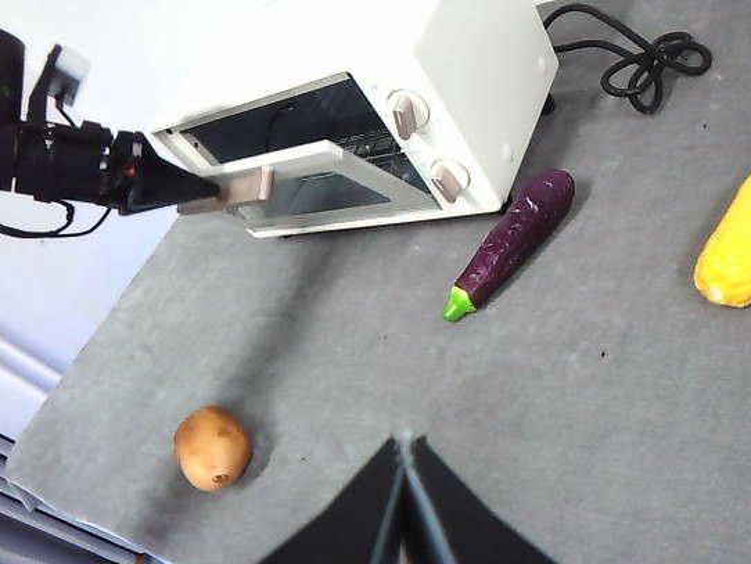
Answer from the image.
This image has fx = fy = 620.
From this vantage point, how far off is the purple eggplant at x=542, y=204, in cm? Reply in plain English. It's about 54.2 centimeters away.
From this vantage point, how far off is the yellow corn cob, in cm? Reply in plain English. It's about 40.7 centimeters away.
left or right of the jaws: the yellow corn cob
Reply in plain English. Easy: right.
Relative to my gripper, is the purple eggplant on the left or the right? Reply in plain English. Going by the photo, right.
